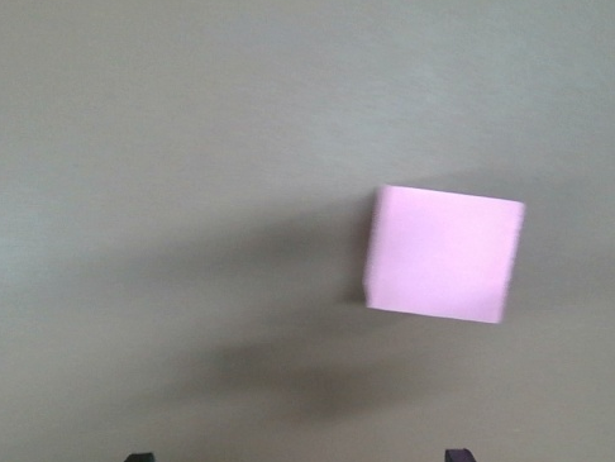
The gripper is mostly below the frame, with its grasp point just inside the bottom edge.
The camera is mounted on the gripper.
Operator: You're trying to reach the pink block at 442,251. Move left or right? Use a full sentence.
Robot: With the gripper as reference, the pink block at 442,251 sits to the right.
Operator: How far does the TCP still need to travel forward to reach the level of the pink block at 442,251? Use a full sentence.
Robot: Moving straight along its axis, the tool tip reaches the level of the pink block at 442,251 after 82mm.
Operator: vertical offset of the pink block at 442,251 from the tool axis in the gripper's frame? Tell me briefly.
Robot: It's 64mm up in the gripper's frame.
